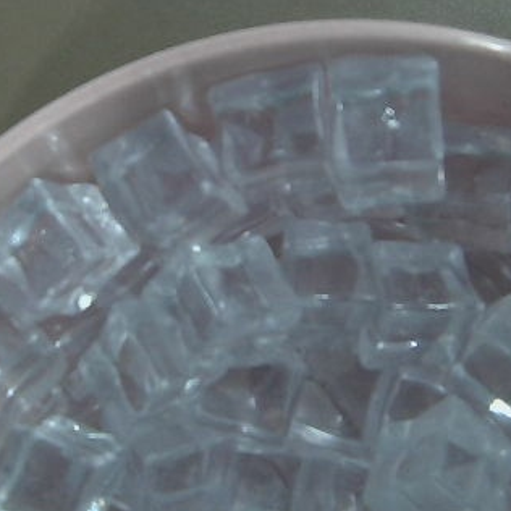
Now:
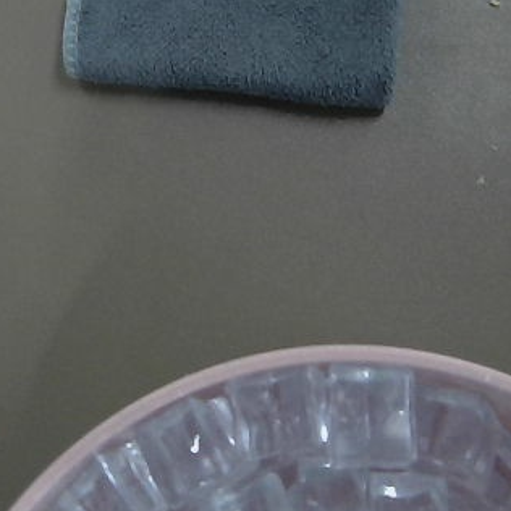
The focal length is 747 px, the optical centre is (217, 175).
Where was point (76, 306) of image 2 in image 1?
[40, 75]
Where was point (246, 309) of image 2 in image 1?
hidden
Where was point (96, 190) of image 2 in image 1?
out of view
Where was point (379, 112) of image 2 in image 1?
out of view
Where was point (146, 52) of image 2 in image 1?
out of view
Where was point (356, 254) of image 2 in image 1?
hidden
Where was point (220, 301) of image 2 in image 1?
hidden
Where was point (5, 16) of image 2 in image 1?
out of view
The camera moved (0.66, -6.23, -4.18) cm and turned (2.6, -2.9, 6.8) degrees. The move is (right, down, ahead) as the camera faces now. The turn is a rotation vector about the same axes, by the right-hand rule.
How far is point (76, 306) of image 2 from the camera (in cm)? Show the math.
Same point in image 1: (40, 75)
Lens distortion: small
Without the rotation = (40, 75) rotated by (-2.6, 2.9, -6.8) degrees = (72, 129)
Parallax in y = 129 - 306 = -177 px
Pixels from centre = 129 - 175 = -46 px
Depth = (focal length · move down - pixels from centre · move ahead) / parallax = (747 · (-6.23) - (-46) · (-4.18)) / (-177) = (-4653.81 - 192.28) / (-177) = -4846.09 / (-177) = 27.4 cm
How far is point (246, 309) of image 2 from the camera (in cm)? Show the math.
Same point in image 1: hidden, so can't triangulate
Depth by eye ≈ 27.2 cm
